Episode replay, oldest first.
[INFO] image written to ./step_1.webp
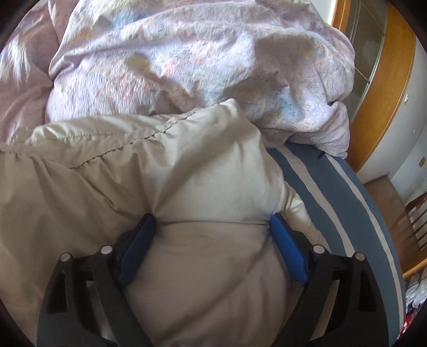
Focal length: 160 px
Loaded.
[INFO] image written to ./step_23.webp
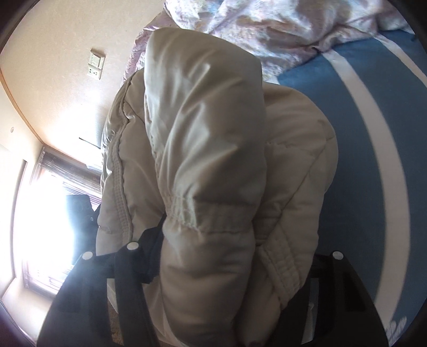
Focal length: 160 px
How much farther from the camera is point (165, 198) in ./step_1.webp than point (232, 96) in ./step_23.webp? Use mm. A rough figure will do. 48 millimetres.
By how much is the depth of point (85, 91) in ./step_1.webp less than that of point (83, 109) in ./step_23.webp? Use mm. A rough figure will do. 678 millimetres.
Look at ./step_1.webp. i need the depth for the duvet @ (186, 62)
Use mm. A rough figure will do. 134 millimetres.
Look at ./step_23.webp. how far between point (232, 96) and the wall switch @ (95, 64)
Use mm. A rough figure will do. 780 millimetres.
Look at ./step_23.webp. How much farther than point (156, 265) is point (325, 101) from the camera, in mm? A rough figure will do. 86 millimetres.
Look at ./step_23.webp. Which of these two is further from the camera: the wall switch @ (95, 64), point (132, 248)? The wall switch @ (95, 64).
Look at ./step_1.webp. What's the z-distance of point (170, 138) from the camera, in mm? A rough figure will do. 108 millimetres.
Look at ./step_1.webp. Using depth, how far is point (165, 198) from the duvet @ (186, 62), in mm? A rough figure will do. 131 millimetres.
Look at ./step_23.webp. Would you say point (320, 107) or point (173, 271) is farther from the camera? Point (320, 107).
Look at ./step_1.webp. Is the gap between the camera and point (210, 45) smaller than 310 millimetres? Yep.
